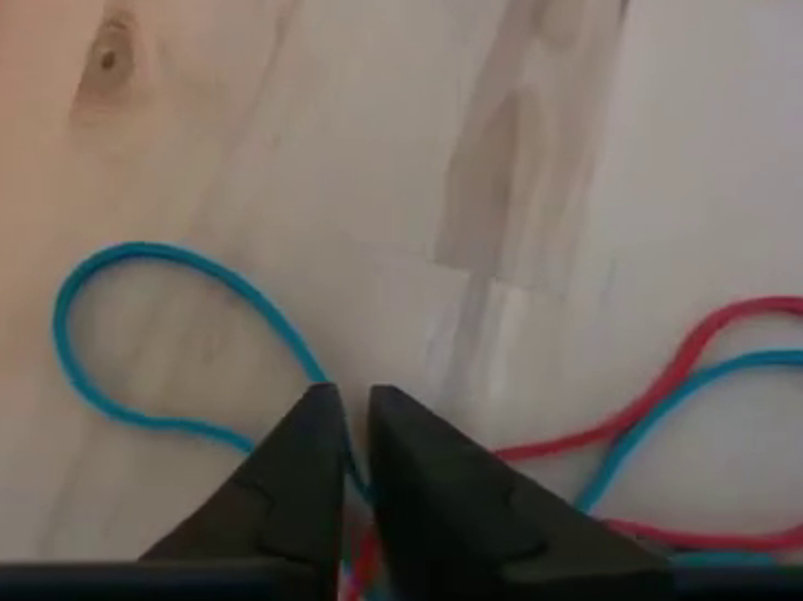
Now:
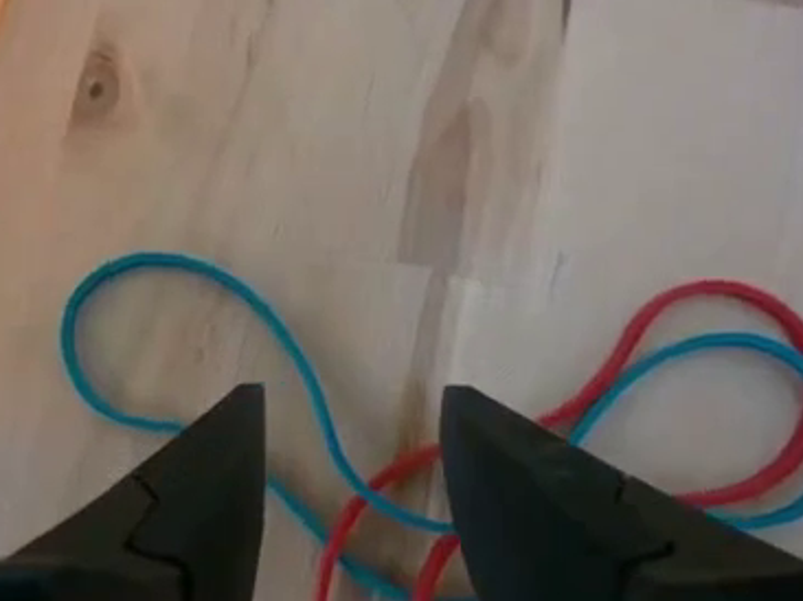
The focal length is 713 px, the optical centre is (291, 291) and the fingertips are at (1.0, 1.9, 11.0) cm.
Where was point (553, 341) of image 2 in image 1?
[602, 353]
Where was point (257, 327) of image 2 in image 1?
[270, 327]
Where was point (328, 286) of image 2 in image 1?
[356, 285]
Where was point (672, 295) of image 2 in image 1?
[734, 309]
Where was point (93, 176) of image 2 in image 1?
[99, 155]
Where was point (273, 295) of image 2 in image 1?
[283, 292]
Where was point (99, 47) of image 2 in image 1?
[114, 14]
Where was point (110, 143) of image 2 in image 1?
[122, 119]
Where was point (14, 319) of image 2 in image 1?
[1, 308]
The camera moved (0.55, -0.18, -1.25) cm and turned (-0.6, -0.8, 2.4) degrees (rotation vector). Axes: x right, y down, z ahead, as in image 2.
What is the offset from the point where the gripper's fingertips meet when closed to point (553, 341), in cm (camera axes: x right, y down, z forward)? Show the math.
Same point in image 1: (602, 353)
Lens distortion: small
With the camera's turn undone = (602, 353) rotated by (0.6, 0.8, -2.4) degrees = (616, 332)
Disparity in x = 616 - 553 = 63 px
Pixels from centre = 616 - 291 = 325 px
Depth = (focal length · move right - pixels from centre · move ahead) / disparity = (713 · 0.55 - 325 · (-1.25)) / 63 = (392.15 - (-406.25)) / 63 = 798.4 / 63 = 12.7 cm
Right of the camera = (x - centre x) · depth / focal length = (553 - 291) · 12.7 / 713 = 4.7 cm
Down from the camera = (y - centre y) · depth / focal length = (341 - 291) · 12.7 / 713 = 0.9 cm
From the fingertips = (right, down, depth) - fingertips = (4.7, 0.9, 12.7) - (1.0, 1.9, 11.0) = (3.7, -1.0, 1.7) cm
Would closing now pinch that exact spot? no
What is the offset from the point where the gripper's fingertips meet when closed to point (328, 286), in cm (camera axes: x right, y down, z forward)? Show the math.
Same point in image 1: (356, 285)
Lens distortion: small
With the camera's turn undone = (356, 285) rotated by (0.6, 0.8, -2.4) degrees = (366, 275)
Disparity in x = 366 - 328 = 38 px
Pixels from centre = 366 - 291 = 75 px
Depth = (focal length · move right - pixels from centre · move ahead) / disparity = (713 · 0.55 - 75 · (-1.25)) / 38 = (392.15 - (-93.75)) / 38 = 485.9 / 38 = 12.8 cm
Right of the camera = (x - centre x) · depth / focal length = (328 - 291) · 12.8 / 713 = 0.7 cm
Down from the camera = (y - centre y) · depth / focal length = (286 - 291) · 12.8 / 713 = -0.1 cm
From the fingertips = (right, down, depth) - fingertips = (0.7, -0.1, 12.8) - (1.0, 1.9, 11.0) = (-0.3, -2.0, 1.8) cm
Would closing now pinch that exact spot? no
